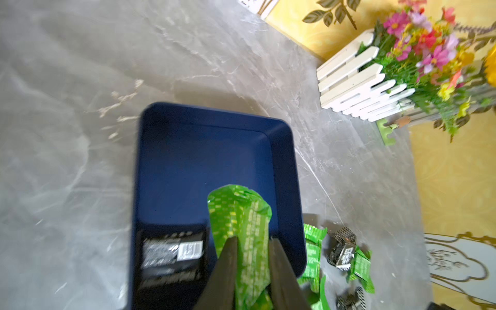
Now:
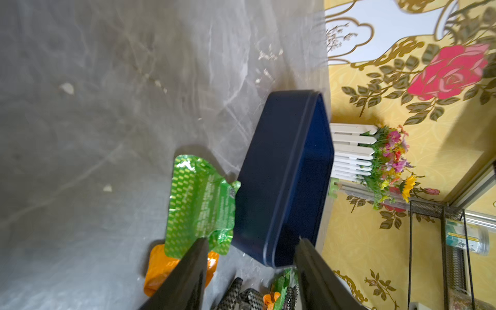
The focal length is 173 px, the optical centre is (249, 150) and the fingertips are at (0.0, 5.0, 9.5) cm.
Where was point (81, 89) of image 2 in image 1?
out of view
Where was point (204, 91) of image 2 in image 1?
[31, 198]
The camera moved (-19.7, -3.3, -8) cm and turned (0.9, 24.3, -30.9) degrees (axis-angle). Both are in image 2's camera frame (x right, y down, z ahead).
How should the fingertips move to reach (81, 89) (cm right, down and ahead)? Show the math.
Match in image 1: out of view, so can't triangulate
Estimated depth ≈ 8.3 cm
Right of the camera ≈ -8.1 cm
Down from the camera ≈ -2.7 cm
From the fingertips = (right, down, depth) - fingertips = (-8.1, -2.7, 8.3) - (0.0, 5.0, 9.5) = (-8.1, -7.7, -1.2) cm
Between the fingers? no
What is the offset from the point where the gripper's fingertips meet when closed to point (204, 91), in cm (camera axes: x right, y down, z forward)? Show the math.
Match in image 1: (31, 198)
Lens distortion: small
Corrected for the turn = (31, 198) rotated by (-0.9, -24.3, 30.9) degrees = (-419, -66)
Disparity in x = -419 - 204 = -623 px
Pixels from centre = -419 - 249 = -668 px
Depth = (focal length × move right - pixels from centre × move ahead) / disparity = (173 × (-19.7) - (-668) × (-8)) / (-623) = (-3408.1 - 5344) / (-623) = -8752.1 / (-623) = 14.0 cm
Right of the camera ≈ -3.6 cm
Down from the camera ≈ -4.5 cm
From the fingertips = (right, down, depth) - fingertips = (-3.6, -4.5, 14.0) - (0.0, 5.0, 9.5) = (-3.6, -9.5, 4.5) cm
Between the fingers? no
